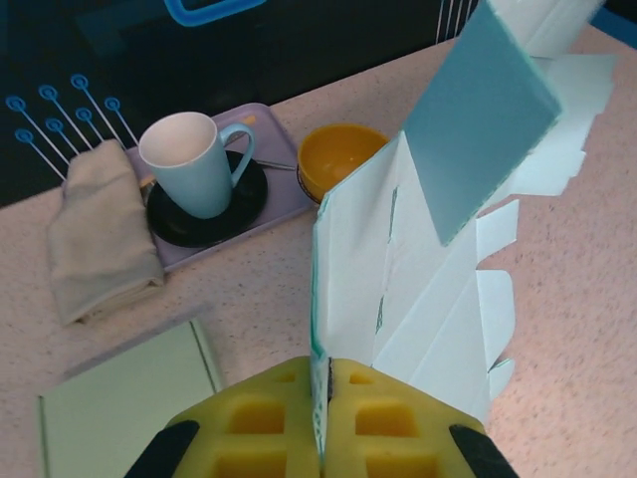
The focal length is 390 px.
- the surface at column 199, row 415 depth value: 2.5 in.
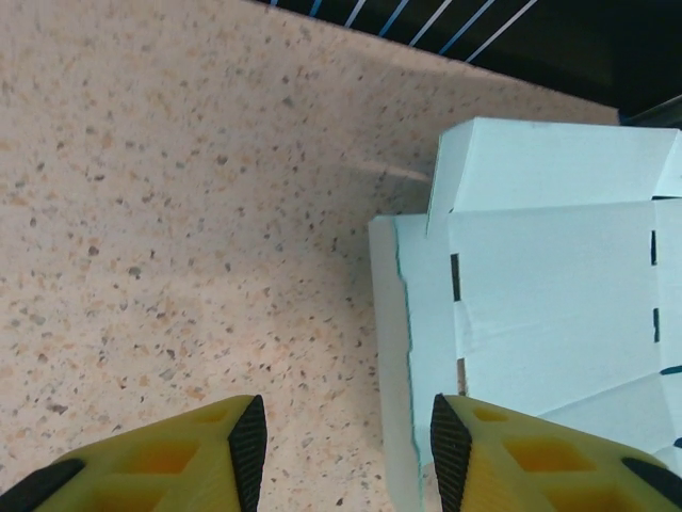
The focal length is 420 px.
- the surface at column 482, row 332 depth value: 7.3 in.
